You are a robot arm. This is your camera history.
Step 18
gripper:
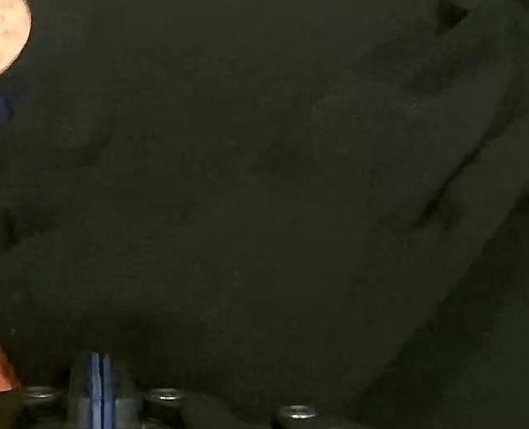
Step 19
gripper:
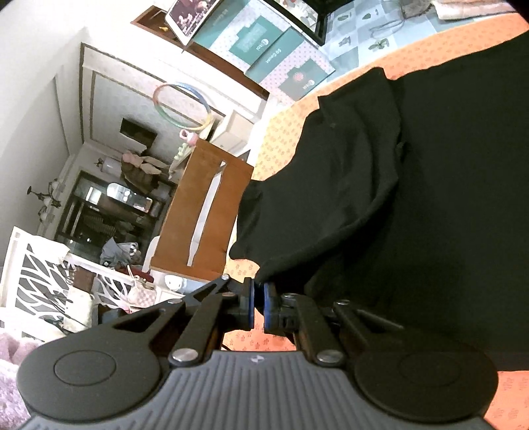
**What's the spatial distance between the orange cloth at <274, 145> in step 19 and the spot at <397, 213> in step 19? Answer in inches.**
Approx. 15.2 inches.

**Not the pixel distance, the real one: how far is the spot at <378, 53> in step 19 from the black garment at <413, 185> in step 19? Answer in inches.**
Approx. 13.7 inches.

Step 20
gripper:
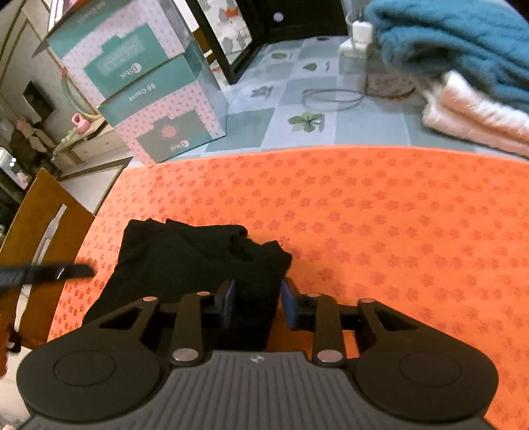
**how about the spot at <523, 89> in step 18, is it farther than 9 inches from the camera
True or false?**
True.

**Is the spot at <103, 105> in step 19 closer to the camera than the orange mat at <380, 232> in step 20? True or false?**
False.

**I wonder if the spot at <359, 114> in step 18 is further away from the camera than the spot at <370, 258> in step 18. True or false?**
True.

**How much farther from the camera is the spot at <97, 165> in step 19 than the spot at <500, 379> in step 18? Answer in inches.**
166.4 inches.

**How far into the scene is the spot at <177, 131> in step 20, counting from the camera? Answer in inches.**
Approx. 13.9 inches.

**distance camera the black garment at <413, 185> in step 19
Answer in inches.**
Approx. 9.7 inches.

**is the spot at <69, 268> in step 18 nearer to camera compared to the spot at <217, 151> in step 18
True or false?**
True.

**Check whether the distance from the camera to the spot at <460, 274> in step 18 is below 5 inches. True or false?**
False.

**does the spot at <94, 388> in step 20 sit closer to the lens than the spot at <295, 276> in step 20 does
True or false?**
True.

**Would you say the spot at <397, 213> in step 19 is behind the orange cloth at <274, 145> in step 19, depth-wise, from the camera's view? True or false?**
False.

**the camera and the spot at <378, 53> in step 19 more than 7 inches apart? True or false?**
True.

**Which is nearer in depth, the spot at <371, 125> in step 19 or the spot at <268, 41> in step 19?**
The spot at <371, 125> in step 19.

